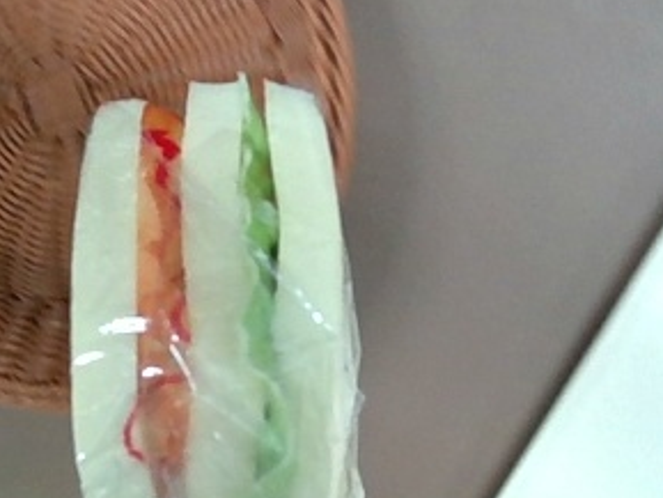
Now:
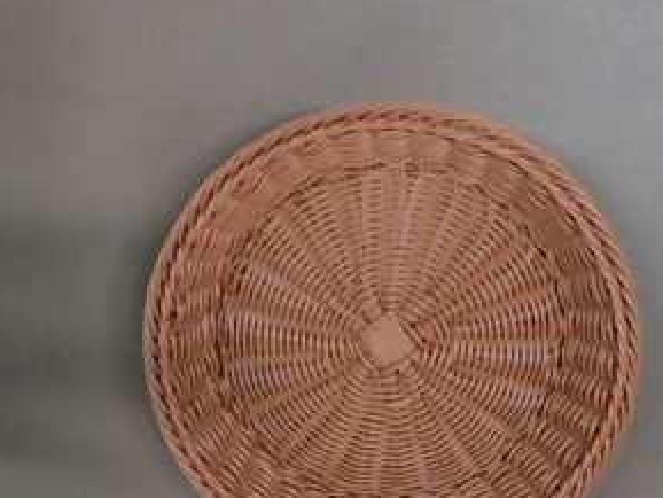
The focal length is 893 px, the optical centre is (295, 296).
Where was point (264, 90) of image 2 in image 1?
out of view
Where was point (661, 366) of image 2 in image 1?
[397, 235]
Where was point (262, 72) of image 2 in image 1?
out of view
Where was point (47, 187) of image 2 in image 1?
out of view
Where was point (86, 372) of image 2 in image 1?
out of view
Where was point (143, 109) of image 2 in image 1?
out of view
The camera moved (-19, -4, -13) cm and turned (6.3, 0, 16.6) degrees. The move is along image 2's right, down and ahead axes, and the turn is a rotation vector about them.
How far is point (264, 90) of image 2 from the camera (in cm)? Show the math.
Same point in image 1: out of view, so can't triangulate
Estimated depth ~ 56.0 cm
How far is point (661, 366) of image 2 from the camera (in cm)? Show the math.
Same point in image 1: (397, 235)
Lens distortion: small
With the camera's turn undone = (397, 235) rotated by (-6.3, 0, -16.6) degrees = (389, 305)
Shift in x = 389 - 661 = -272 px
Pixels from centre = 389 - 295 = 94 px
Depth = (focal length * move right - pixels from centre * move ahead) / shift = (893 * (-19) - 94 * (-13)) / (-272) = (-16967 - (-1222)) / (-272) = -15745 / (-272) = 57.9 cm
